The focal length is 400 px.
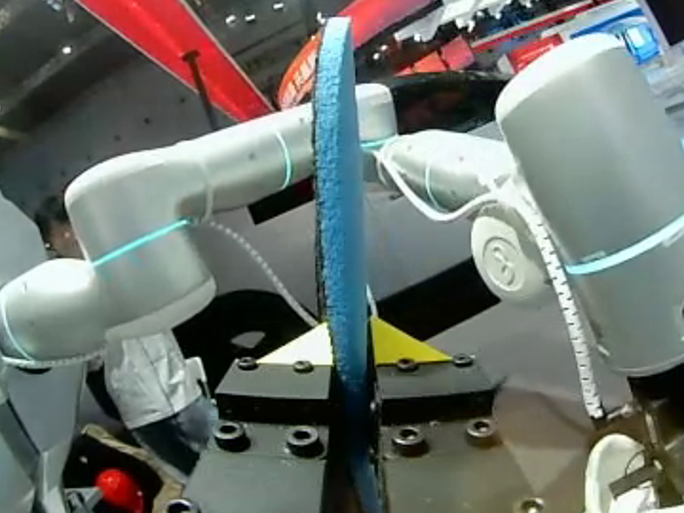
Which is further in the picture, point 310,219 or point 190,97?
point 190,97

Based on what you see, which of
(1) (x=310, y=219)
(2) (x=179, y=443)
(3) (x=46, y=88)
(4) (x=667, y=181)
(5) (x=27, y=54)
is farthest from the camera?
(3) (x=46, y=88)

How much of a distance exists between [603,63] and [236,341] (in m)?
2.88

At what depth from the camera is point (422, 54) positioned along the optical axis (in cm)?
693.8

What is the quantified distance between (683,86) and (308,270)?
18.935ft

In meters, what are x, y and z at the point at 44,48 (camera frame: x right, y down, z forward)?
(-5.056, -3.118, 4.690)

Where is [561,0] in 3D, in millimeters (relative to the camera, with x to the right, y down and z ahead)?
(4875, -5356, 6539)

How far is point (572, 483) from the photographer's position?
1.158 ft

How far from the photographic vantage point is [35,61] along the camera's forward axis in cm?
482.6

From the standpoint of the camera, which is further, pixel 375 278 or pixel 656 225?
pixel 375 278

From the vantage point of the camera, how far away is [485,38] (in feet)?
22.80

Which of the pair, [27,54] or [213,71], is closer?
[27,54]

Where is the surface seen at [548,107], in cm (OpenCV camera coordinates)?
(10.2, -6.9, 16.9)

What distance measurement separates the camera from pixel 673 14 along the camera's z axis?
13.414 ft

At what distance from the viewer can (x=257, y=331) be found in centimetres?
280.1

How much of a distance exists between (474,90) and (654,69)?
5.52m

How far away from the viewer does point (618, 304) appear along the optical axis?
172 mm

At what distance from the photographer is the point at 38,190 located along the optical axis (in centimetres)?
636.0

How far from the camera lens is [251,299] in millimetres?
2721

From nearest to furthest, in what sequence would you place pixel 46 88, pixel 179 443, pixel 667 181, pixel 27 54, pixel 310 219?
pixel 667 181
pixel 179 443
pixel 310 219
pixel 27 54
pixel 46 88

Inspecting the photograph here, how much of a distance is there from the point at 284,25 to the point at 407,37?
8.071ft

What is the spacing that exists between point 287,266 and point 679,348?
8.614 feet

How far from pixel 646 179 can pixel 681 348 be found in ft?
0.31
